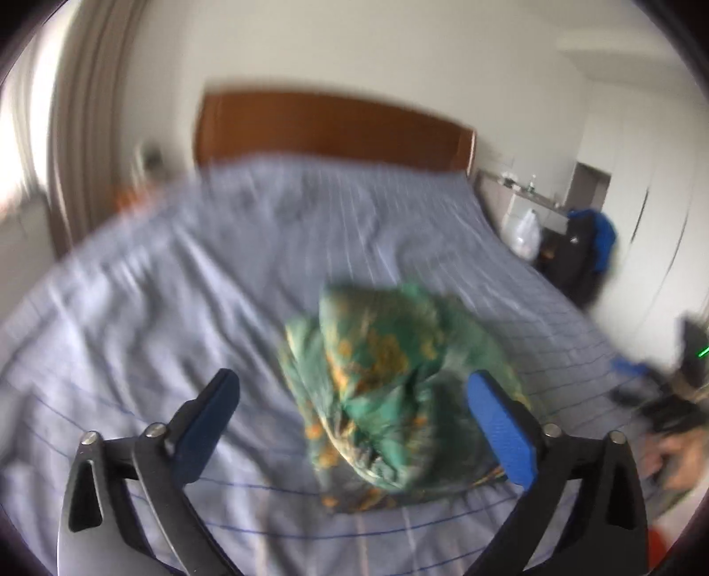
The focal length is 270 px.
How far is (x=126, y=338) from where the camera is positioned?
321mm

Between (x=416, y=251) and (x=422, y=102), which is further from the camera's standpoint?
(x=422, y=102)

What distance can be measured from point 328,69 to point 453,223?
1.214m

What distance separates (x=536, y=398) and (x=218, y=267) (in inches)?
26.15

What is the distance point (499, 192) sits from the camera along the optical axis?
1580mm

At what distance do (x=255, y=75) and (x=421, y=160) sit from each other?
120.5 centimetres

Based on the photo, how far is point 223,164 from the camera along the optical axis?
1377mm

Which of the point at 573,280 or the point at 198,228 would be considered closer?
the point at 198,228

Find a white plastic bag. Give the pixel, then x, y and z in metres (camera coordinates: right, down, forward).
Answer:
[527, 233], at (1.175, -0.403, 1.528)

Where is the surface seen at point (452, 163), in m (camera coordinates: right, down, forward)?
(0.676, -0.873, 1.604)

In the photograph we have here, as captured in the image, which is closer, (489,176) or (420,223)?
(420,223)

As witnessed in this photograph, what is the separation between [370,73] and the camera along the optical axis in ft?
4.241

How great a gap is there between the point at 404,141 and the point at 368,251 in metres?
1.115

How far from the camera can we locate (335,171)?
1.332 meters

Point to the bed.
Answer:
[155, 310]

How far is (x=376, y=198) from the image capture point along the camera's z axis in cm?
127.1

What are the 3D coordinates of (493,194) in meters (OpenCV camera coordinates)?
(0.986, -0.690, 1.631)

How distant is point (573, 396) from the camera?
1.178ft

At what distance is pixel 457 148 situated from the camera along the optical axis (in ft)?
5.096
